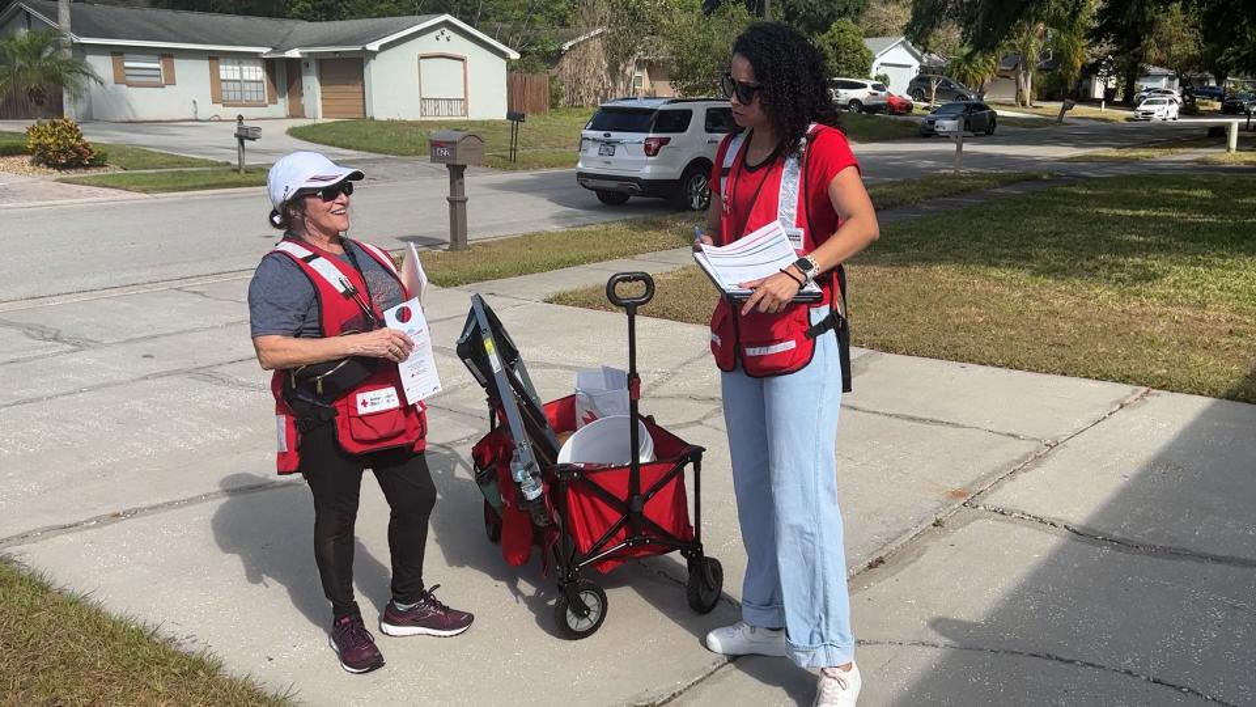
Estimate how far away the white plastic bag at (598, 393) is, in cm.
440.6
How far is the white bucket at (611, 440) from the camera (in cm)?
408.2
